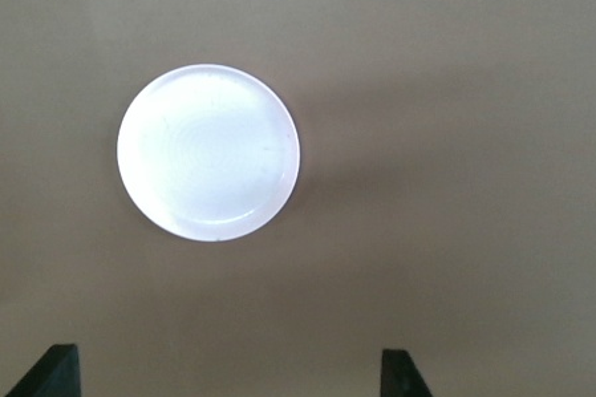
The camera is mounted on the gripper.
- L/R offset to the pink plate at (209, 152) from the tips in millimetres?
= 48 to the left
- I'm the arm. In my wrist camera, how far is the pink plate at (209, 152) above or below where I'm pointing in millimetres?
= 39 up
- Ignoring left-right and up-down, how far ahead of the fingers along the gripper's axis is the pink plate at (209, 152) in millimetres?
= 380
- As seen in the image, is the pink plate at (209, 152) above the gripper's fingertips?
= yes
